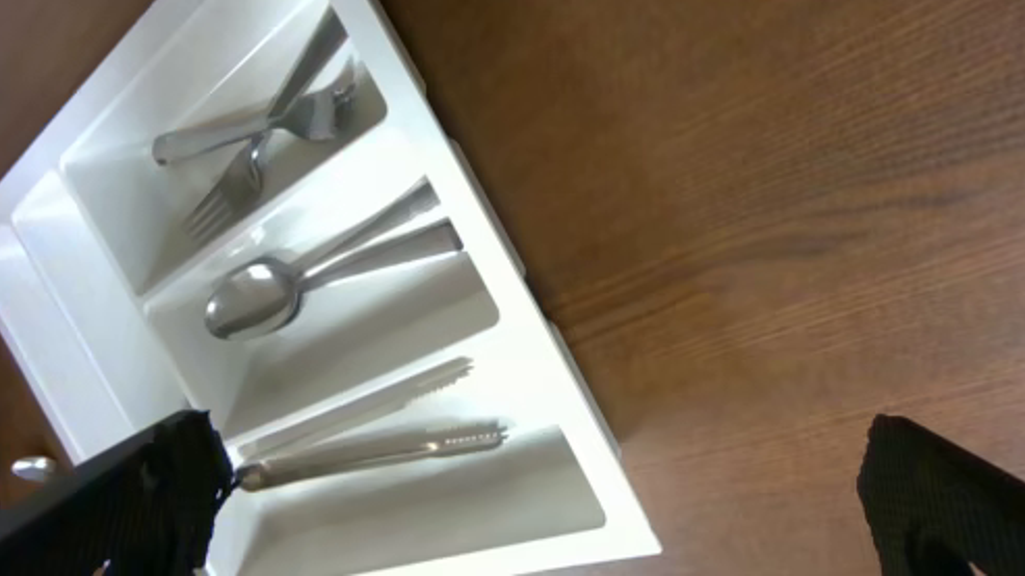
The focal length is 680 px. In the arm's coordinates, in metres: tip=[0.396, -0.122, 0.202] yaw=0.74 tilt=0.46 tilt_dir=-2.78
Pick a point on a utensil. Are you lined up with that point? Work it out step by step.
Utensil: at (254, 304)
Where the gripper would land: (754, 165)
Offset right in the image: about -0.273 m
Offset up in the image: about -0.106 m
Image right, in the arm's axes = (cos(yaw), sin(yaw)) = (cos(0.74), sin(0.74)) = (0.738, 0.674)
Image up, in the arm's axes = (-sin(yaw), cos(yaw)) = (-0.674, 0.738)
Move = offset right * image right + offset up * image up = -0.273 * (0.738, 0.674) + (-0.106) * (-0.674, 0.738) = (-0.130, -0.262) m
Target = tip + move = (0.396, -0.122) + (-0.130, -0.262) = (0.266, -0.384) m
Length of the move = sqrt((-0.130)^2 + (-0.262)^2) = 0.292 m
Lined up (within 0.02 m)? 0.292 >= 0.02, so no
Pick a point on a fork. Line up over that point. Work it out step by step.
Fork: at (235, 192)
Where the gripper would land: (754, 165)
Offset right in the image: about -0.296 m
Offset up in the image: about -0.042 m
Image right, in the arm's axes = (cos(yaw), sin(yaw)) = (cos(0.74), sin(0.74)) = (0.738, 0.674)
Image up, in the arm's axes = (-sin(yaw), cos(yaw)) = (-0.674, 0.738)
Move = offset right * image right + offset up * image up = -0.296 * (0.738, 0.674) + (-0.042) * (-0.674, 0.738) = (-0.190, -0.231) m
Target = tip + move = (0.396, -0.122) + (-0.190, -0.231) = (0.206, -0.353) m
Length of the move = sqrt((-0.190)^2 + (-0.231)^2) = 0.299 m
Lined up already (within 0.02 m)? 0.299 >= 0.02, so no
